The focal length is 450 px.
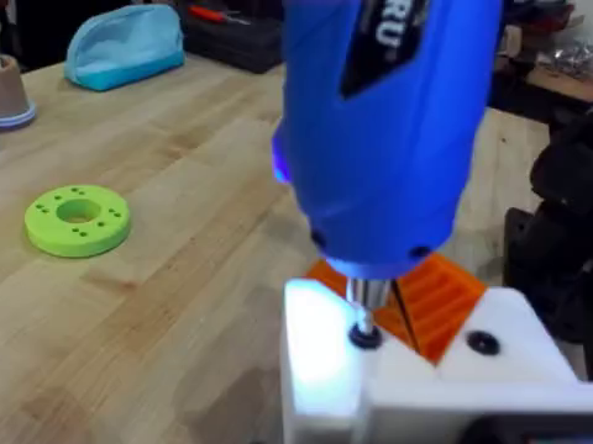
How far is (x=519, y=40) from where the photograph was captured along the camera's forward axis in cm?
169.9

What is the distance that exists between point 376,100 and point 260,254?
1.119 ft

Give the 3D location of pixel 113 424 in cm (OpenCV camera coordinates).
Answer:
(-11.4, 12.6, 27.1)

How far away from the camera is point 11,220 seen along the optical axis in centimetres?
39.5

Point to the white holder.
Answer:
[323, 359]

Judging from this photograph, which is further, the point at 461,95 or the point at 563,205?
the point at 563,205

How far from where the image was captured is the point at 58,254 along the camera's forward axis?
36.8 cm

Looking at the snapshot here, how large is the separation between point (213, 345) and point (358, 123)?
0.273 metres

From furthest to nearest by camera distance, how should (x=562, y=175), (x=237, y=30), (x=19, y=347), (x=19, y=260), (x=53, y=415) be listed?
(x=237, y=30) > (x=562, y=175) > (x=19, y=260) > (x=19, y=347) > (x=53, y=415)

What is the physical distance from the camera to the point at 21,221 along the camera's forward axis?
0.397 m

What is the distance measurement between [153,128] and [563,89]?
5.478 feet

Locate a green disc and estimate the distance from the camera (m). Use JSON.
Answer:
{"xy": [78, 220], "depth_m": 0.410}

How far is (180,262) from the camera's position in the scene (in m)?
0.396

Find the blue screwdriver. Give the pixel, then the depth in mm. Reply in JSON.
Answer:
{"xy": [384, 123], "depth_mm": 95}

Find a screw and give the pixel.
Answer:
[365, 336]

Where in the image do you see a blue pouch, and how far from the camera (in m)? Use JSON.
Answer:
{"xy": [125, 48], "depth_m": 0.663}

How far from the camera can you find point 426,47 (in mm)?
89

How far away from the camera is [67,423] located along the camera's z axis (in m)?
0.265

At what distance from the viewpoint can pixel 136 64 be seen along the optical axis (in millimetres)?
671

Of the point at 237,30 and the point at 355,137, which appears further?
the point at 237,30

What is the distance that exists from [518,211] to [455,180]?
0.519 m

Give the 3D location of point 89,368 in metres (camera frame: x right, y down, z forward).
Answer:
(-0.141, 0.100, 0.297)
